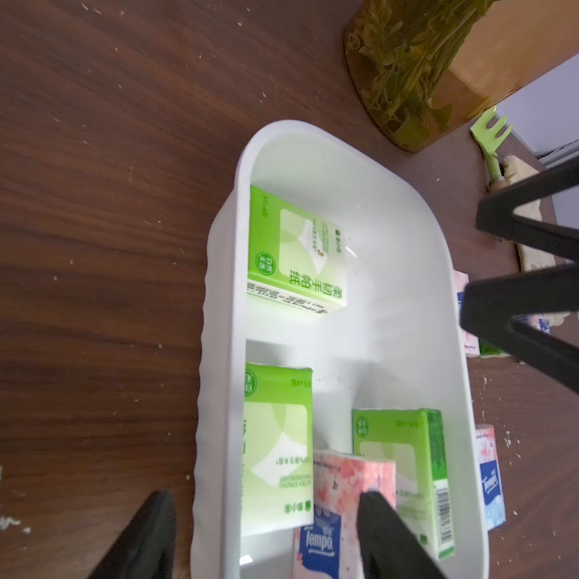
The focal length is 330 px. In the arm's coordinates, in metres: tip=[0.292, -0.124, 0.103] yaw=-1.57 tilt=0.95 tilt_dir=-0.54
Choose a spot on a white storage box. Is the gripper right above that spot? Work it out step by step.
White storage box: pixel (382, 355)
Where the gripper would land: (237, 486)
Gap right in the picture ≈ 0.146 m
Gap up in the picture ≈ 0.064 m
Picture right, in the arm's axes = (cos(yaw), sin(yaw)) = (cos(-1.57), sin(-1.57)) = (0.001, -1.000)
Picture up, in the arm's axes = (-sin(yaw), cos(yaw)) = (1.000, 0.001)
Move = gap right × picture right + gap up × picture up = 0.146 × (0.001, -1.000) + 0.064 × (1.000, 0.001) = (0.064, -0.146) m
New position = tip + move = (0.292, -0.124) + (0.064, -0.146) = (0.356, -0.270) m
Length of the move = √(0.064² + (-0.146)²) = 0.159 m
Lined up (within 0.02 m)? 0.159 ≥ 0.02, so no
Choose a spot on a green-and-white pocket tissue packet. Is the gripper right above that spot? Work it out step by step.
Green-and-white pocket tissue packet: pixel (279, 389)
Where the gripper would land: (237, 486)
Gap right in the picture ≈ 0.040 m
Gap up in the picture ≈ 0.034 m
Picture right, in the arm's axes = (cos(yaw), sin(yaw)) = (cos(-1.57), sin(-1.57)) = (0.001, -1.000)
Picture up, in the arm's axes = (-sin(yaw), cos(yaw)) = (1.000, 0.001)
Move = gap right × picture right + gap up × picture up = 0.040 × (0.001, -1.000) + 0.034 × (1.000, 0.001) = (0.034, -0.040) m
New position = tip + move = (0.292, -0.124) + (0.034, -0.040) = (0.326, -0.164) m
Length of the move = √(0.034² + (-0.040)²) = 0.052 m
Lined up (within 0.02 m)? 0.052 ≥ 0.02, so no
